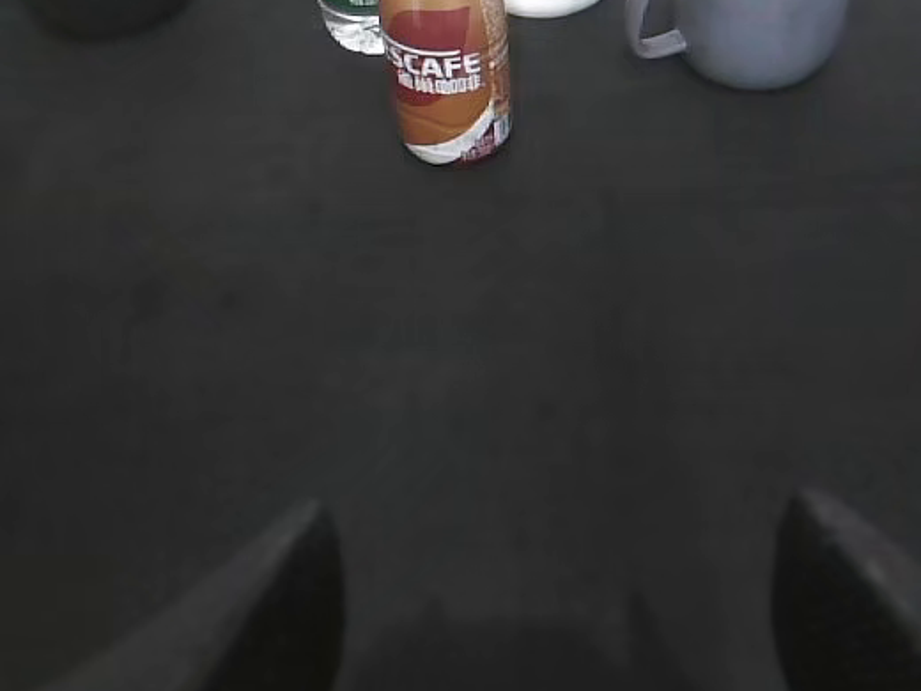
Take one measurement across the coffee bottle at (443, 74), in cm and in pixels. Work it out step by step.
Real size: about 4.4 cm
Edges: (395, 77), (509, 72)
Size in the image = sqrt((509 - 395)^2 + (77 - 72)^2) = 114 px
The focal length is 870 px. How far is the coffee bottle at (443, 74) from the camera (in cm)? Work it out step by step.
Distance from the camera = focal length * real size / size in the image = 870 * 4.4 / 114 = 33.6 cm
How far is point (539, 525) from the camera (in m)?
0.260
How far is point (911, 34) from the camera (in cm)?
41.1
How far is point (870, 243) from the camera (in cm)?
32.8
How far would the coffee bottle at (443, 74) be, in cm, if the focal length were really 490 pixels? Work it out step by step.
Distance from the camera = focal length * real size / size in the image = 490 * 4.4 / 114 = 18.9 cm
